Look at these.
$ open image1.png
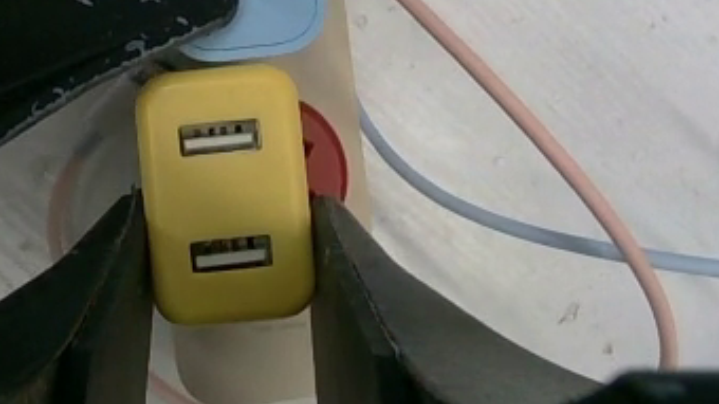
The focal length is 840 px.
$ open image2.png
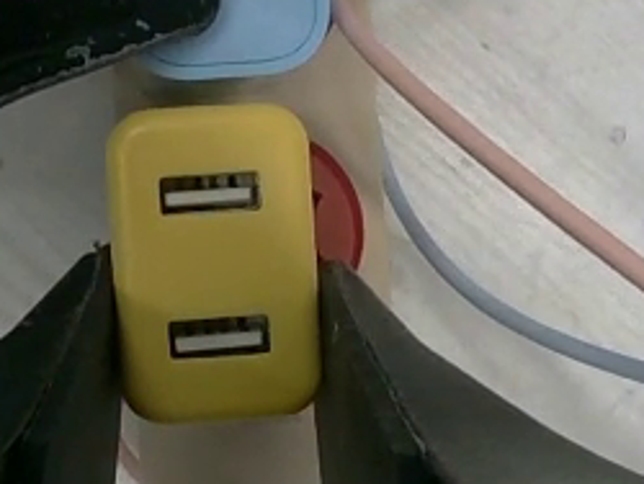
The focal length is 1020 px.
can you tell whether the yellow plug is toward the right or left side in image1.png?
left
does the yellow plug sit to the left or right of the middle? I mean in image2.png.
left
